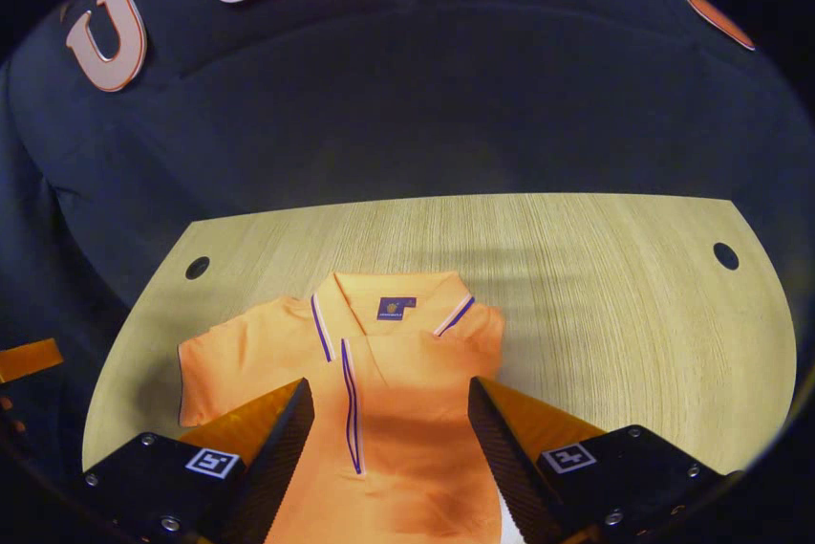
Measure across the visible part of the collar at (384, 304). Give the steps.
Physical size ~ 16.2 cm
Edge pixels: (315, 321), (464, 285)
Apparent size = sqrt((464 - 315)**2 + (321 - 285)**2) = 153 px
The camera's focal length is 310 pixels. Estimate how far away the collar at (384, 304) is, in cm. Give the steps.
Distance = focal length * physical size / apparent size = 310 * 16.2 / 153 = 32.8 cm
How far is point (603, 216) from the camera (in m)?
0.34
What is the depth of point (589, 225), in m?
0.33
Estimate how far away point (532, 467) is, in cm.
6.5
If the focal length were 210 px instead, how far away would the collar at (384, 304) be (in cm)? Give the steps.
Distance = focal length * physical size / apparent size = 210 * 16.2 / 153 = 22.2 cm
